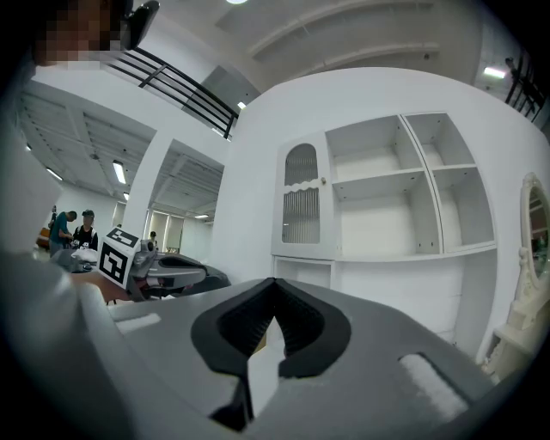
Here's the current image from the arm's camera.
Query: Where in the image do you see a cabinet, and how far from the camera (in centimeters)?
Result: (378, 198), 57.4 centimeters
Query: From the point at (190, 142), how far is the point at (333, 166)?
Result: 162.1 centimeters
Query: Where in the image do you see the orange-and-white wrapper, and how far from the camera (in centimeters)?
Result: no orange-and-white wrapper in this image
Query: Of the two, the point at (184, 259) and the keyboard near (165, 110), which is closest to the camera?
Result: not in this picture
Query: What's the z-distance of the point at (392, 242) from the camera?
Result: 50.1 centimeters
